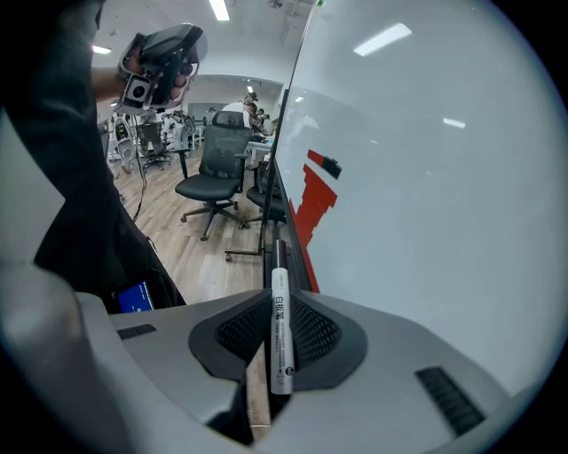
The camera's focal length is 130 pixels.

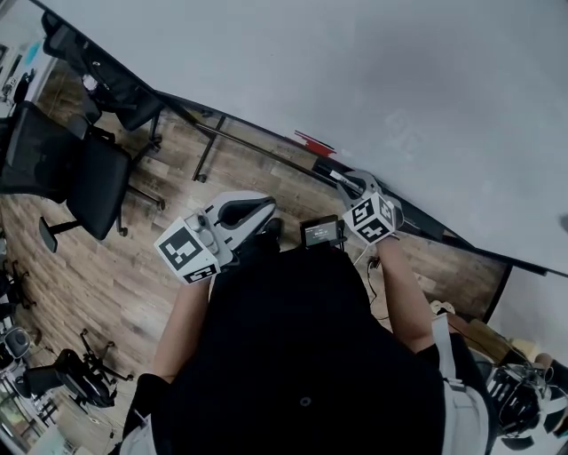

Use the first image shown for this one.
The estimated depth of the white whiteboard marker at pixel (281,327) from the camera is 0.100 metres.
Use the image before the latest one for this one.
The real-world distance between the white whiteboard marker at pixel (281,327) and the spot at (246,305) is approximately 0.046 metres.
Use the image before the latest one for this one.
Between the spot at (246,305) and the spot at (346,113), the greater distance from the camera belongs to the spot at (346,113).
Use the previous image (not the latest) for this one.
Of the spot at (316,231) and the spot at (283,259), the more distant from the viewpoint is the spot at (316,231).
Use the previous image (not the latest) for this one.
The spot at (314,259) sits 0.155 metres from the camera.
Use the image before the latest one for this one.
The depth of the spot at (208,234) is 1.183 metres.
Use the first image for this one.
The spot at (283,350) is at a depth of 0.091 metres.
